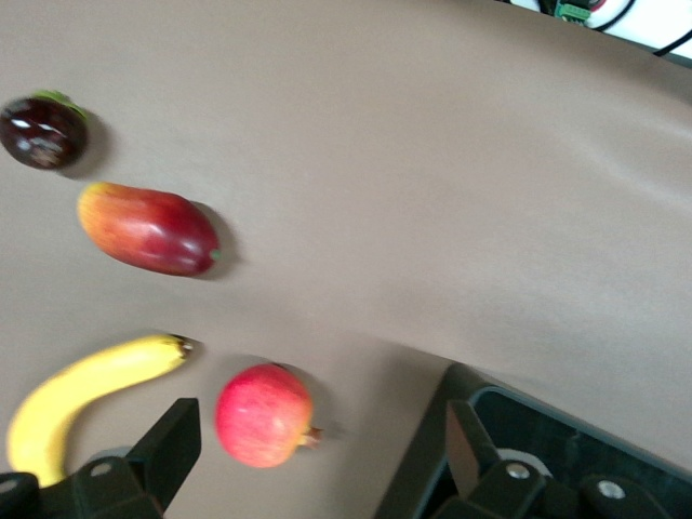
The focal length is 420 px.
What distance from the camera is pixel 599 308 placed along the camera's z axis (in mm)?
375

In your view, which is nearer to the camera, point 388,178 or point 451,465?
point 451,465

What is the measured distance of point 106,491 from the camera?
0.096 meters

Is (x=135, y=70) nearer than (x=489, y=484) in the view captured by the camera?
No

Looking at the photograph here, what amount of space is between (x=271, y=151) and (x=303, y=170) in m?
0.033

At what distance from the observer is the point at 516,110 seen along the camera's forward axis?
371mm

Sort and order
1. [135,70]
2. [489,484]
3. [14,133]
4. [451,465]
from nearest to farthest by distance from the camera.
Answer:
1. [489,484]
2. [451,465]
3. [14,133]
4. [135,70]

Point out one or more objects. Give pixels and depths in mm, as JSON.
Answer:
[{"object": "pomegranate", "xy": [263, 415], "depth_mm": 313}, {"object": "banana", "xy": [87, 395], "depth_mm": 350}]

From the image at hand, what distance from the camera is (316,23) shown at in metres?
0.372

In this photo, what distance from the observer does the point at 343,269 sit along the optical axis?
1.240 feet

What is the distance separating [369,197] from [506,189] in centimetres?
12.3

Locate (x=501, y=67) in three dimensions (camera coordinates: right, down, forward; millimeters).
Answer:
(135, -175, 370)

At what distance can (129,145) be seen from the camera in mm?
379

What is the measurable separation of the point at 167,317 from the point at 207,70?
227 mm

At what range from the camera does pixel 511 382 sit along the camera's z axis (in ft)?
1.242

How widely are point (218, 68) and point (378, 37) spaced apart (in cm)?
14.6

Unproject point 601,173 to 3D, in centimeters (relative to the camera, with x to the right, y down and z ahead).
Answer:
(22.5, -8.1, 37.1)

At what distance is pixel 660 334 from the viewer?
1.231 feet
